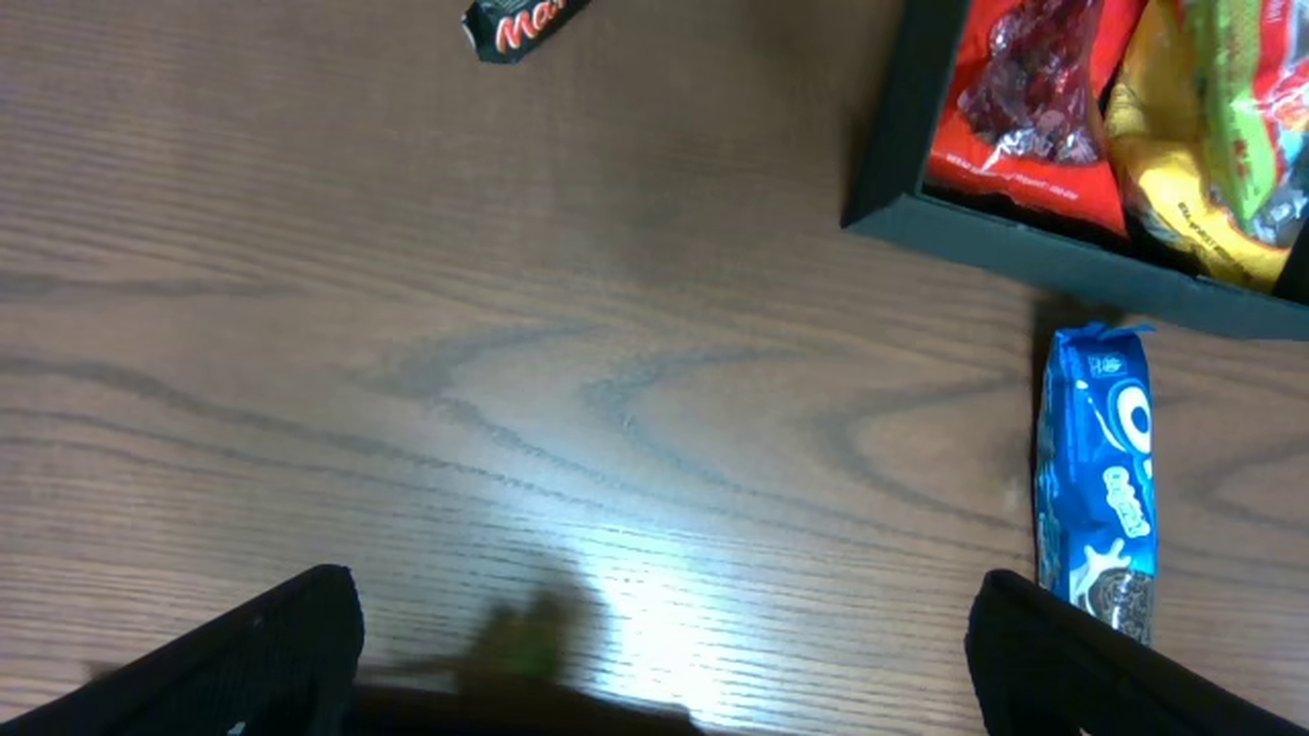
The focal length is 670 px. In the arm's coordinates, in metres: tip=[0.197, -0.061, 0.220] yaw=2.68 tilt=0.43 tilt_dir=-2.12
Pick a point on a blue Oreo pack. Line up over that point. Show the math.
Blue Oreo pack: at (1097, 530)
Spot straight below the gripper: (637, 421)
Gap right in the image ≈ 0.207 m
Gap up in the image ≈ -0.044 m
Image right, in the arm's axes = (cos(yaw), sin(yaw)) = (cos(2.68), sin(2.68)) = (-0.895, 0.445)
Image up, in the arm's axes = (-sin(yaw), cos(yaw)) = (-0.445, -0.895)
Move = gap right × image right + gap up × image up = 0.207 × (-0.895, 0.445) + (-0.044) × (-0.445, -0.895) = (-0.166, 0.131) m
New position = tip + move = (0.197, -0.061) + (-0.166, 0.131) = (0.031, 0.070) m
Length of the move = √((-0.166)² + 0.131²) = 0.211 m
Lined up already (within 0.02 m)? 0.211 ≥ 0.02, so no
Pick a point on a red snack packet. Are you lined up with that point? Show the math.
Red snack packet: at (1015, 146)
Spot straight below the gripper: (637, 421)
Gap right in the image ≈ 0.160 m
Gap up in the image ≈ 0.124 m
Image right, in the arm's axes = (cos(yaw), sin(yaw)) = (cos(2.68), sin(2.68)) = (-0.895, 0.445)
Image up, in the arm's axes = (-sin(yaw), cos(yaw)) = (-0.445, -0.895)
Move = gap right × image right + gap up × image up = 0.160 × (-0.895, 0.445) + 0.124 × (-0.445, -0.895) = (-0.198, -0.040) m
New position = tip + move = (0.197, -0.061) + (-0.198, -0.040) = (-0.001, -0.101) m
Length of the move = √((-0.198)² + (-0.040)²) = 0.202 m
Lined up (within 0.02 m)? 0.202 ≥ 0.02, so no
